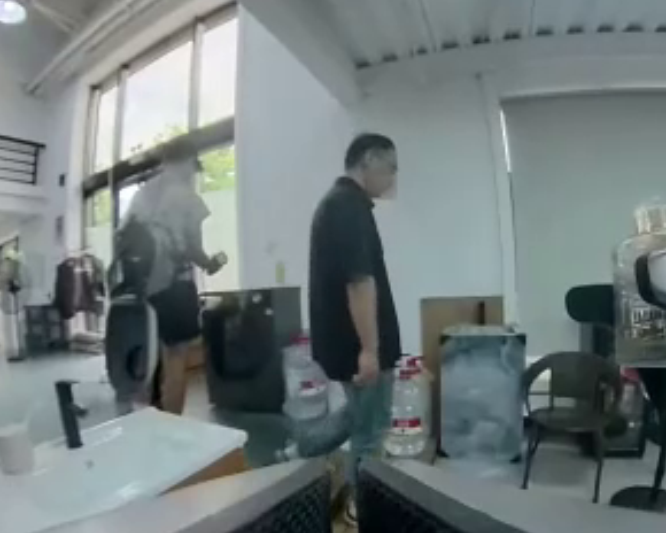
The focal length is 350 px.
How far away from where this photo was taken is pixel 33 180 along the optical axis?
5.440 meters

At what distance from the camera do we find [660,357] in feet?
0.503

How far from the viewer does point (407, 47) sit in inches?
98.95

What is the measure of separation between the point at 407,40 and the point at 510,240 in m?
1.724

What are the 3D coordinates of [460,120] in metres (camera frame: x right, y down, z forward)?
(0.998, -1.162, 2.550)

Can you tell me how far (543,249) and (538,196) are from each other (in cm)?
40.1

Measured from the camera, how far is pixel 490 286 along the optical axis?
2422 millimetres

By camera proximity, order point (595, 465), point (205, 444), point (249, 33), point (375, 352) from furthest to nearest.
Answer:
point (249, 33) > point (595, 465) > point (375, 352) > point (205, 444)

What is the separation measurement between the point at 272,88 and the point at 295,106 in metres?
0.378

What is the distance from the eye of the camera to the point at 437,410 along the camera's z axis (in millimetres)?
2095

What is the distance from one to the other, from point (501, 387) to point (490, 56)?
245.0 cm

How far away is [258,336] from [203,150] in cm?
284.7

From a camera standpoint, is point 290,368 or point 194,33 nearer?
point 290,368

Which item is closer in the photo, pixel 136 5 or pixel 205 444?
pixel 205 444

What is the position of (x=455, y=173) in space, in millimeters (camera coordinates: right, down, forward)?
(944, -726, 2558)

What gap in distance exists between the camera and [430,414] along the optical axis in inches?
80.52

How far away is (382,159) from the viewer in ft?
4.281

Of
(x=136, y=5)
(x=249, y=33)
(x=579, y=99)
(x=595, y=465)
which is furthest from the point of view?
(x=136, y=5)

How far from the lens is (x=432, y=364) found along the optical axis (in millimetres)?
2530

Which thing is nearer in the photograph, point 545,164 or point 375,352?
point 375,352

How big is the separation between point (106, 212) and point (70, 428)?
528.1 cm

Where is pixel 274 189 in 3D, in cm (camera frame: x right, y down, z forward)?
(-54.5, -72.0, 318.2)

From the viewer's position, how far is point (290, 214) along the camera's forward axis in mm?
3112
